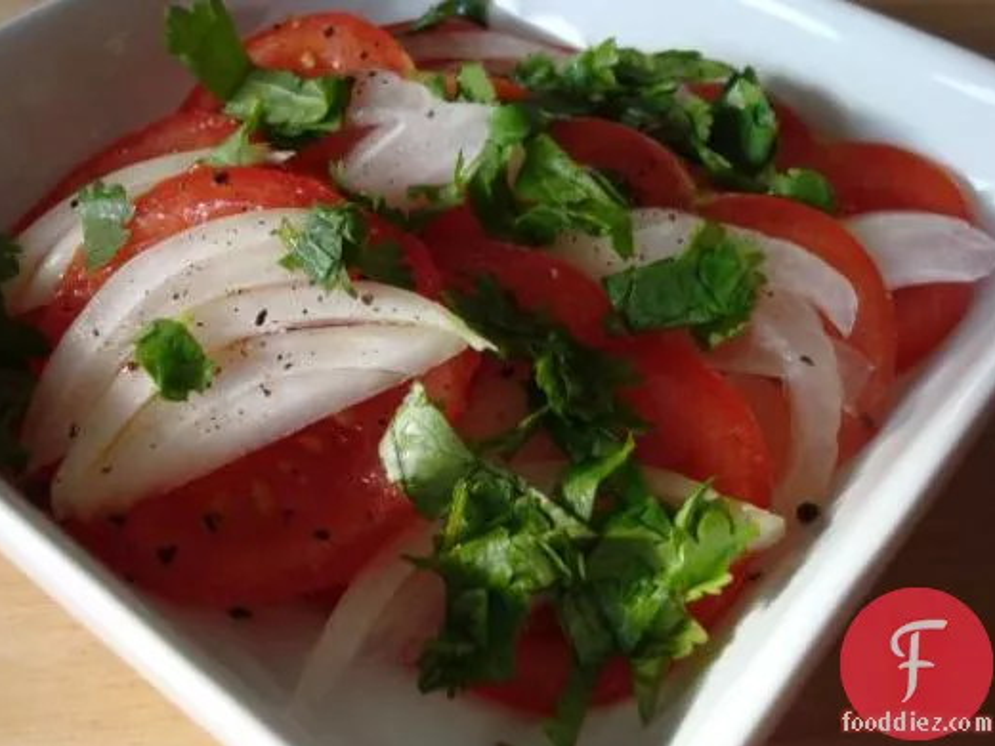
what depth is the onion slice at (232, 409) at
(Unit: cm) 29.4 centimeters
